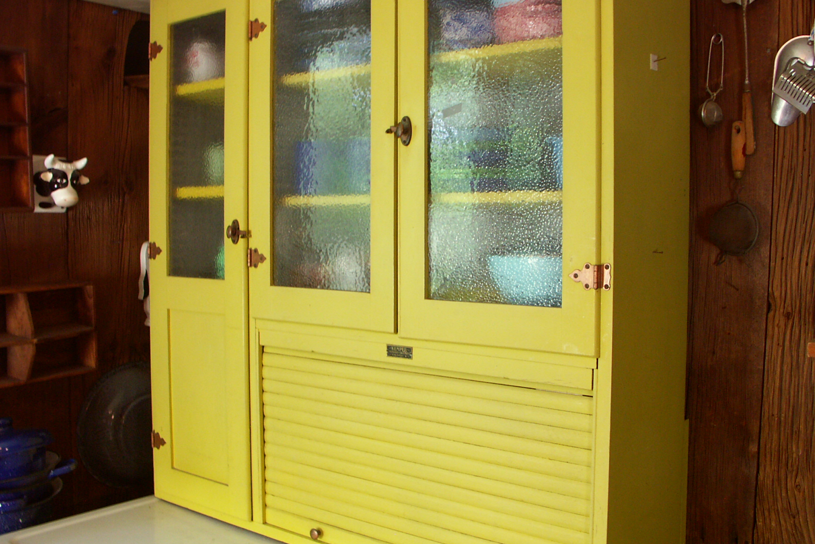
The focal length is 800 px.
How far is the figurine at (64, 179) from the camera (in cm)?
172.0
